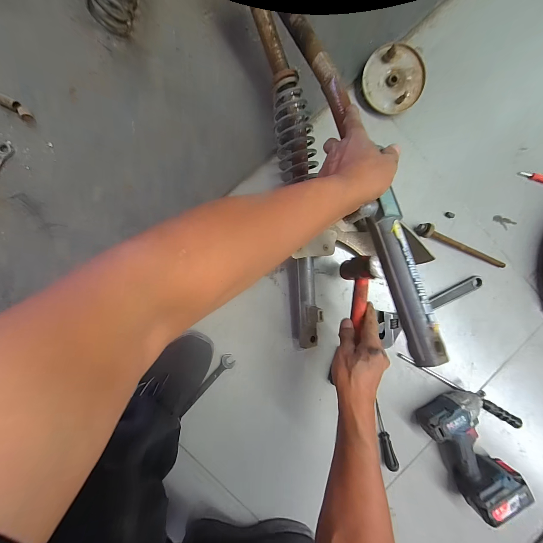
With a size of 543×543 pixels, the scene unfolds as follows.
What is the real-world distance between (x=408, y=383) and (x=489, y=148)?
58.0cm

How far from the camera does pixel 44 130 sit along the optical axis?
471 millimetres

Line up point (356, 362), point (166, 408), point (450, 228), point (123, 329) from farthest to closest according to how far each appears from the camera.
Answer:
point (450, 228)
point (166, 408)
point (356, 362)
point (123, 329)

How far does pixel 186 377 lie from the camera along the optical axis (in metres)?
0.45

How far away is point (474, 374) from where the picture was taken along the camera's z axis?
1.880 ft

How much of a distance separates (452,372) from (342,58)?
2.448ft

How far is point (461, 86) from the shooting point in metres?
0.56

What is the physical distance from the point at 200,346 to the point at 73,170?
0.42m

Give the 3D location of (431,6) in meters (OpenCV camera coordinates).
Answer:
(0.362, -0.600, 0.555)

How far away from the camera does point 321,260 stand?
51.8 centimetres

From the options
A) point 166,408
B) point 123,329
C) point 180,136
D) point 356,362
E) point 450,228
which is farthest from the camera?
point 450,228

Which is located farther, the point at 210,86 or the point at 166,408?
the point at 210,86

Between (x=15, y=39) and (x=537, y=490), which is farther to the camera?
(x=537, y=490)

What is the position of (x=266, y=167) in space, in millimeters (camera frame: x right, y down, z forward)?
(-10, -213, 503)

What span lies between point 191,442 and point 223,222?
511 mm

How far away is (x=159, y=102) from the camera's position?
1.627 feet

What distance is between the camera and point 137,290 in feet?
0.46

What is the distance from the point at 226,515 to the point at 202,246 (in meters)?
0.64

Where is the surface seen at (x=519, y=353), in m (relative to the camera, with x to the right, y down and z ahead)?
(0.601, 0.200, 0.595)

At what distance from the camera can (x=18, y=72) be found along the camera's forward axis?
0.45 metres

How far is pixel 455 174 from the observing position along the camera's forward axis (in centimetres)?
55.6

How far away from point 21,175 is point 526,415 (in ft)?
4.01

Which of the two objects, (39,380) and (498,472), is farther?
(498,472)
